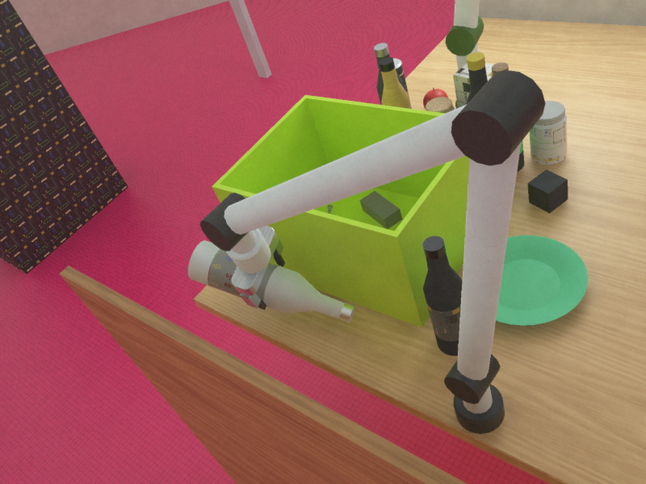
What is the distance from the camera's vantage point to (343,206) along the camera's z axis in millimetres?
1336

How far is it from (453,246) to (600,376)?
0.311 meters

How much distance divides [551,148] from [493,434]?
60.4cm

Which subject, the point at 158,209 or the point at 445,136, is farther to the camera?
the point at 158,209

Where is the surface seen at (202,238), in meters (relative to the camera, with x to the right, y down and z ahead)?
(-0.475, -0.014, 2.434)

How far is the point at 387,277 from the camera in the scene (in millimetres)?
1004

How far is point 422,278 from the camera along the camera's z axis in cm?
101.0

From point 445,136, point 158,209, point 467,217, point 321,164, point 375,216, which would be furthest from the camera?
point 158,209

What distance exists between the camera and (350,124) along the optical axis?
1251 millimetres

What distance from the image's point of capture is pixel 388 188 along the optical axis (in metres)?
1.325

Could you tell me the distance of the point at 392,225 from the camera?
1248 millimetres

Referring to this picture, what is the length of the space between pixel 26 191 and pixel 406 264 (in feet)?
6.723

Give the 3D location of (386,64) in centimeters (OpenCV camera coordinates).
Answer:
(12.9, -36.3, 126.2)

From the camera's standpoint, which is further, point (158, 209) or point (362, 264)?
point (158, 209)

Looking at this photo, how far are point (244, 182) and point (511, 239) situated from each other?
1.668ft

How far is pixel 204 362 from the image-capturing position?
32.91 inches

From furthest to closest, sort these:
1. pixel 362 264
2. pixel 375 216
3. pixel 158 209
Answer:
pixel 158 209
pixel 375 216
pixel 362 264

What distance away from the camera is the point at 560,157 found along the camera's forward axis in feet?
4.068

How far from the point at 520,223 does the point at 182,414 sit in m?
0.782

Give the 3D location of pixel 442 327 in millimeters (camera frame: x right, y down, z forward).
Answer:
(185, 133, 955)

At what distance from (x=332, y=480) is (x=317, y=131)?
0.736 m

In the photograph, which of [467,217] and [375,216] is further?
[375,216]

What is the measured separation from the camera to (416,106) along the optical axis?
1.543 m
